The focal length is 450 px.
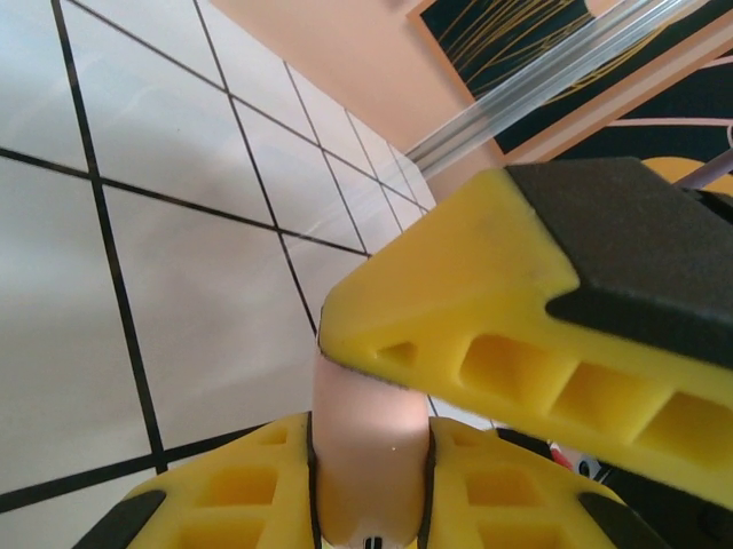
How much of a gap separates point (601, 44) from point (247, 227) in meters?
0.59

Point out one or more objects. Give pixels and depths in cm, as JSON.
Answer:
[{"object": "pink charging case", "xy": [367, 503], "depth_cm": 7.4}]

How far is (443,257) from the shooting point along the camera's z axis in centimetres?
6.7

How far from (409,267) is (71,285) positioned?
0.11 metres

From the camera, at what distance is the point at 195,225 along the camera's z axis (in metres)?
0.19

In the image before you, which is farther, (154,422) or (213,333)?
(213,333)

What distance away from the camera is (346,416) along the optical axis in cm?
7.4

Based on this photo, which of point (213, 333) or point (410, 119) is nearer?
point (213, 333)

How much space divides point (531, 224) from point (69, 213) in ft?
0.48

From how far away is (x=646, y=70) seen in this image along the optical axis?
1.883 feet

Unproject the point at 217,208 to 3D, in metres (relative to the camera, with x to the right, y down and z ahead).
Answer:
(-0.069, -0.032, 0.211)

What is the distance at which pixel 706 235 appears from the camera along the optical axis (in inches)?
2.50

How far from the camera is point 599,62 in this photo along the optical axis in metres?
0.59

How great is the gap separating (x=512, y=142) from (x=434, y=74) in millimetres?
170

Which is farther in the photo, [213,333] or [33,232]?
[213,333]

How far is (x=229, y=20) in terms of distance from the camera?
33.9cm

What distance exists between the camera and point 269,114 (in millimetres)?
314

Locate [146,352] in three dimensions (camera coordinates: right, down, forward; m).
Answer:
(-0.070, 0.024, 0.144)
